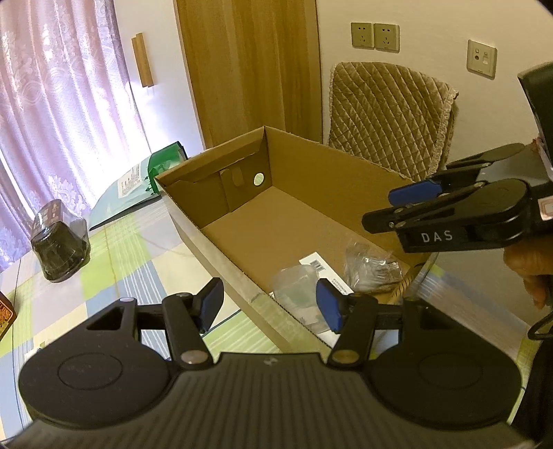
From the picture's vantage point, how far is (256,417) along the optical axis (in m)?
0.041

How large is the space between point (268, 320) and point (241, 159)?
28.2cm

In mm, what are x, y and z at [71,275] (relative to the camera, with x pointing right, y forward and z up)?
(-379, 374, -104)

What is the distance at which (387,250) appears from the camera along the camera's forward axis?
0.349 m

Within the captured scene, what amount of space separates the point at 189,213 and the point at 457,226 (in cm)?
37.6

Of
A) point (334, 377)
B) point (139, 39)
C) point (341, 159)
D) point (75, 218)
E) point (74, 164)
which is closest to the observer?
point (334, 377)

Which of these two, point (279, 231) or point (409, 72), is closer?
point (279, 231)

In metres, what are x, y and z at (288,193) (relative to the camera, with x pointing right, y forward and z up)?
(0.034, 0.482, 0.051)

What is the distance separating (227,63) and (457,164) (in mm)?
623

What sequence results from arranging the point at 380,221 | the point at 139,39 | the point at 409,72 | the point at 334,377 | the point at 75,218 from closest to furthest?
the point at 334,377
the point at 380,221
the point at 75,218
the point at 409,72
the point at 139,39

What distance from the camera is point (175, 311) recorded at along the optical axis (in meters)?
0.085

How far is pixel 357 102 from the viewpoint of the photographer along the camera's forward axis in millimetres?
715

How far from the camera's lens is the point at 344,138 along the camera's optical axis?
817 millimetres

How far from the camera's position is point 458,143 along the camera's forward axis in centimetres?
57.4

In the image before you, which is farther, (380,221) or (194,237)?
(194,237)

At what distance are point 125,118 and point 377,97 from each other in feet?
3.917

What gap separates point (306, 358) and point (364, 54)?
0.865 metres

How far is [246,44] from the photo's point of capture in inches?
23.40

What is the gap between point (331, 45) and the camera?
71.7 cm

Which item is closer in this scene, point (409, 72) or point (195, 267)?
point (195, 267)

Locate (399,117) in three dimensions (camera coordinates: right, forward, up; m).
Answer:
(0.368, 0.628, 0.294)

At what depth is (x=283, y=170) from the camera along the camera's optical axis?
1.498 feet

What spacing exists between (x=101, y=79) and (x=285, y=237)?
1263 millimetres
